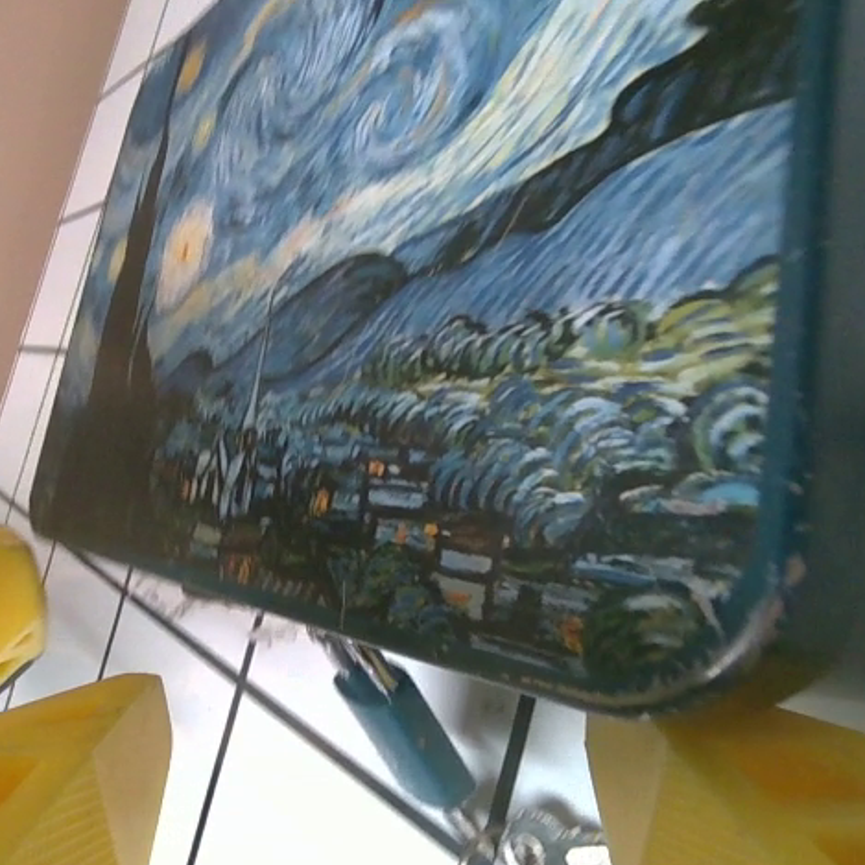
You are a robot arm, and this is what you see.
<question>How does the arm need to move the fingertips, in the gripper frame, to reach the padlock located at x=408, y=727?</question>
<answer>0.007 m right, 0.035 m down, 0.028 m forward.</answer>
